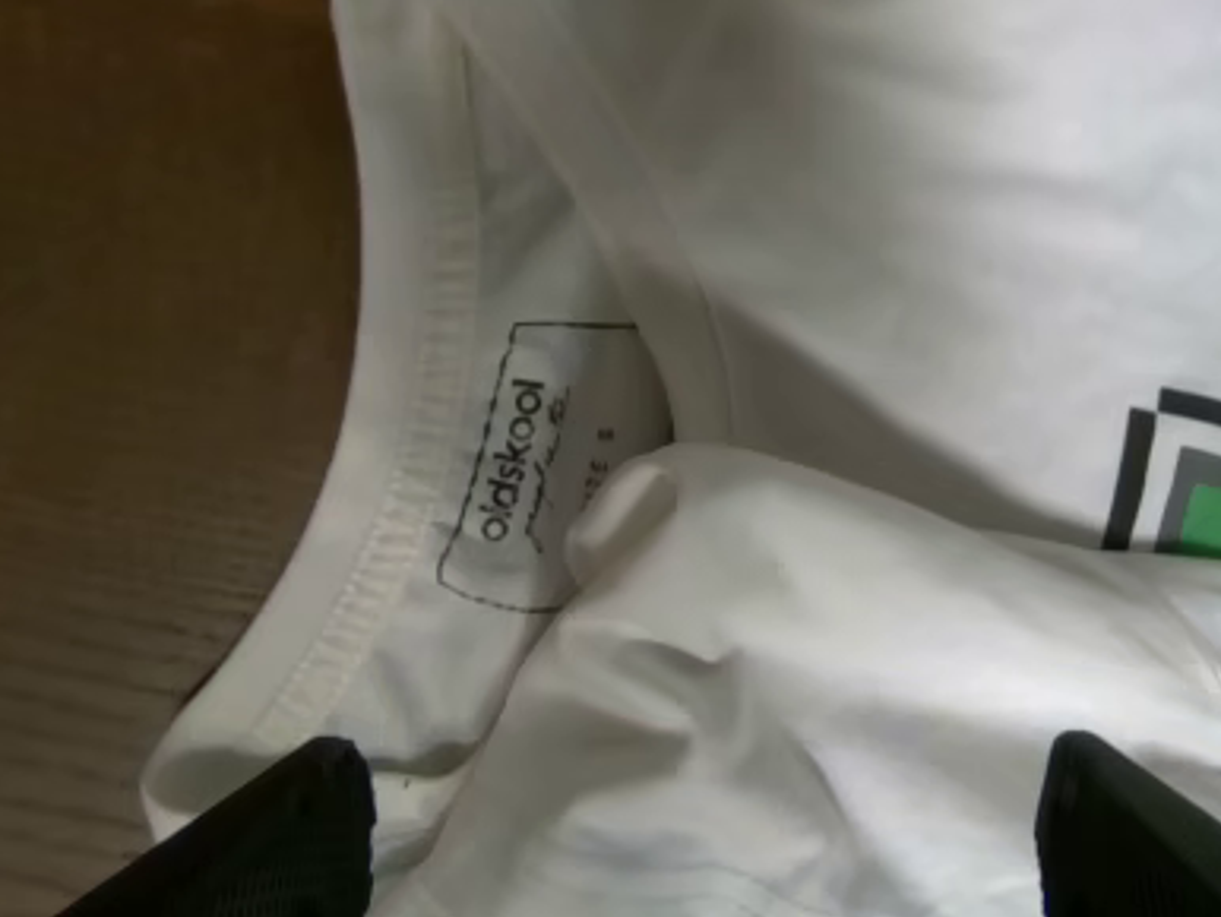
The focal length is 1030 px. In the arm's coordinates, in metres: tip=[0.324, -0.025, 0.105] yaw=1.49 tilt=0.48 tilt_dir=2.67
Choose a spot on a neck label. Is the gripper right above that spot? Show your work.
Neck label: pixel (510, 456)
Going straight down, the gripper lands at: (577, 607)
Offset right in the picture ≈ -0.011 m
Offset up in the picture ≈ 0.026 m
Picture right, in the arm's axes = (cos(yaw), sin(yaw)) = (cos(1.49), sin(1.49)) = (0.081, 0.997)
Picture up, in the arm's axes = (-sin(yaw), cos(yaw)) = (-0.997, 0.081)
Move = offset right · picture right + offset up · picture up = -0.011 · (0.081, 0.997) + 0.026 · (-0.997, 0.081) = (-0.027, -0.009) m
Goal = tip + move = (0.324, -0.025) + (-0.027, -0.009) = (0.297, -0.034) m
Distance to move = √((-0.027)² + (-0.009)²) = 0.028 m
Lined up (within 0.02 m)? 0.028 ≥ 0.02, so no
